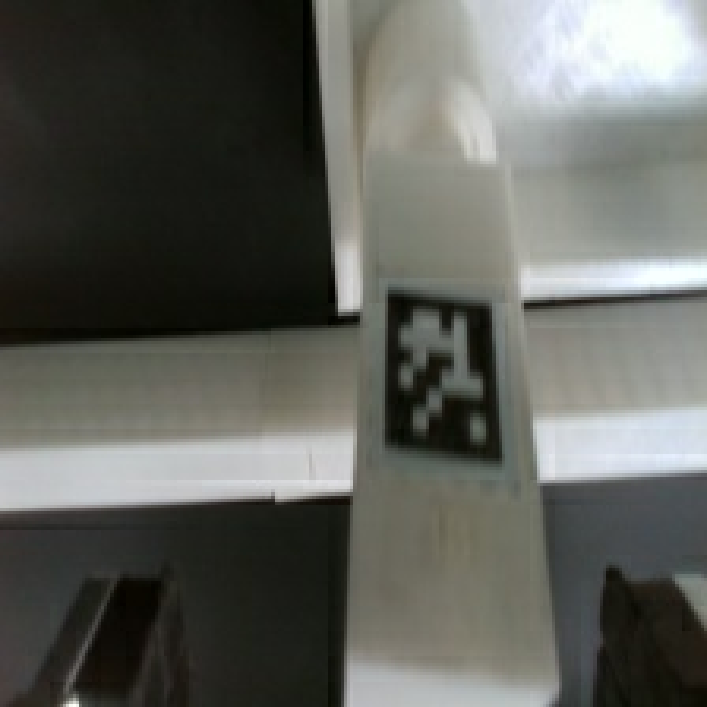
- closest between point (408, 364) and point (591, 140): point (408, 364)
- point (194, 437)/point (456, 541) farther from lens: point (194, 437)
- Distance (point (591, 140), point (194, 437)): 0.139 metres
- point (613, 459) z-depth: 0.172 metres
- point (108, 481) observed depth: 0.176 metres
